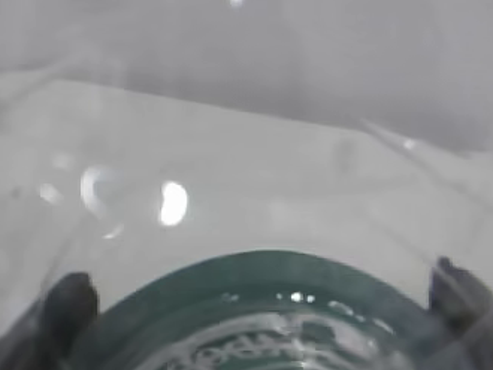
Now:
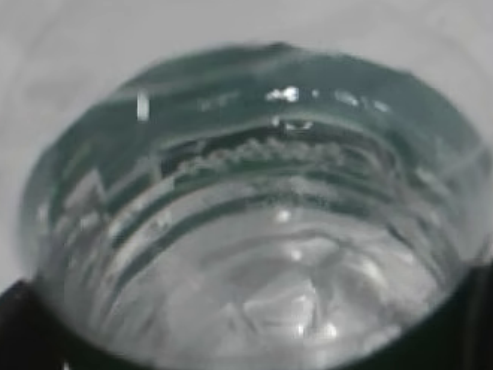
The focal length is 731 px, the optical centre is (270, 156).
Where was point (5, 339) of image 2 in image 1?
on the gripper
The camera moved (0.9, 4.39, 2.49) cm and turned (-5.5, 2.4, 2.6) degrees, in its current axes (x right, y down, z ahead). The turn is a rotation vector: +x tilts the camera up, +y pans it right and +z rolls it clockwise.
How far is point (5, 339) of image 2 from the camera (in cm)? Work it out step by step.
In image 1: it moves with the camera, so can't triangulate
Depth ≈ 9.8 cm
